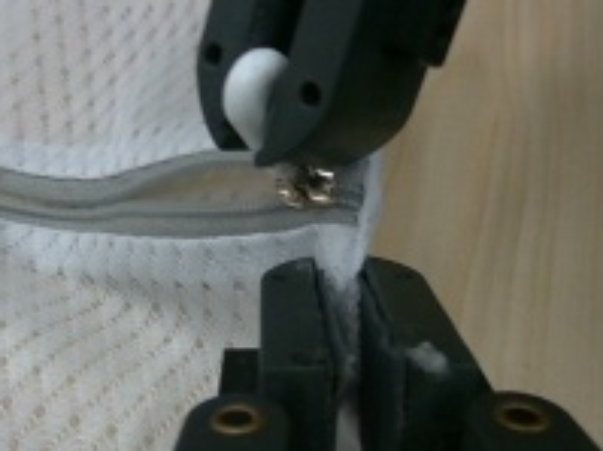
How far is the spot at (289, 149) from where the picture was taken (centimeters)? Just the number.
8.5

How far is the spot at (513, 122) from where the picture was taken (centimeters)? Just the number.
17.1

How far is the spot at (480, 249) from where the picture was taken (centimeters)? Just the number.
14.6

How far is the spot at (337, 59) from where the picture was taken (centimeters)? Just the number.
7.9

